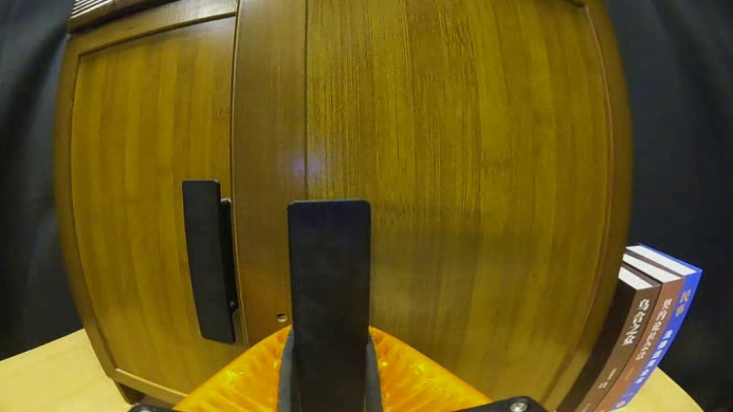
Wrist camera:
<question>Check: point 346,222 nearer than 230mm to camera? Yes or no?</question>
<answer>yes</answer>
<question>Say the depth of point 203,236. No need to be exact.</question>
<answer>239mm</answer>
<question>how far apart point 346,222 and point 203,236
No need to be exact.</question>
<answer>172mm</answer>
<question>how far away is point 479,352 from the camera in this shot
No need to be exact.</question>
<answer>185mm</answer>
